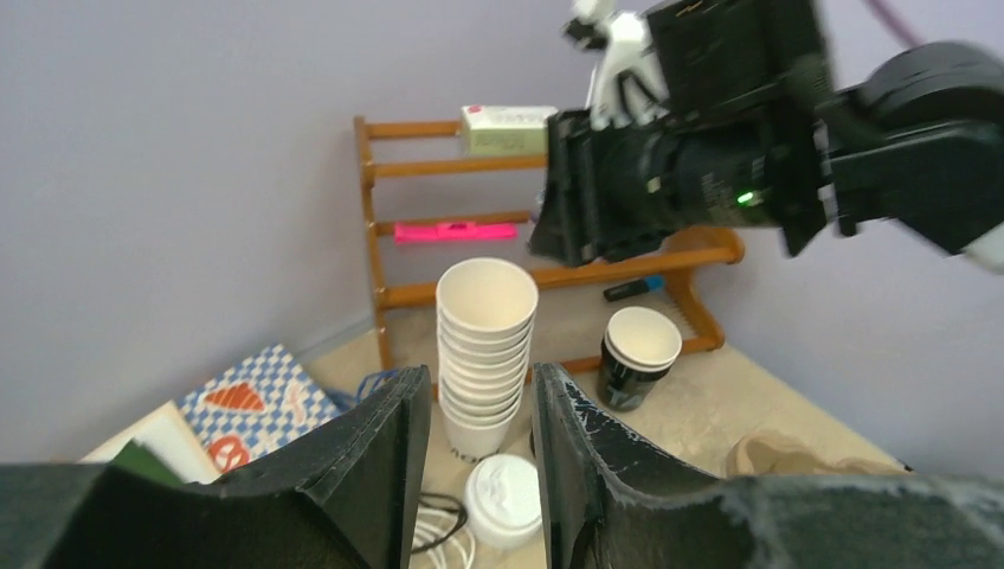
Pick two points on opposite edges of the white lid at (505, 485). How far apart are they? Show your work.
Actual span ≈ 7.5 cm
Edge pixels: (502, 455), (511, 528)
Span in the image = √((511 - 502)² + (528 - 455)²) = 74 px
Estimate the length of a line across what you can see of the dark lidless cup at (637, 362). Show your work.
Actual span ≈ 8.0 cm
Edge pixels: (602, 344), (664, 376)
Span in the image = √((664 - 602)² + (376 - 344)²) = 70 px
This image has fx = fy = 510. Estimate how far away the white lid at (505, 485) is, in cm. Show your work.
Distance from the camera = focal length × actual span / span in the image = 510 × 7.5 / 74 = 51.7 cm
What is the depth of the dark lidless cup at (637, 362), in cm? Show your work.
Distance from the camera = focal length × actual span / span in the image = 510 × 8.0 / 70 = 58.3 cm
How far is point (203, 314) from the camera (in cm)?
57.3
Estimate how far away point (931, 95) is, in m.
0.188
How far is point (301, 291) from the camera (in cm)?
65.2
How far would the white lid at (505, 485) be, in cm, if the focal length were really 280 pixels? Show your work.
Distance from the camera = focal length × actual span / span in the image = 280 × 7.5 / 74 = 28.4 cm
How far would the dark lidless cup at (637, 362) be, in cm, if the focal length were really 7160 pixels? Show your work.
Distance from the camera = focal length × actual span / span in the image = 7160 × 8.0 / 70 = 818.3 cm
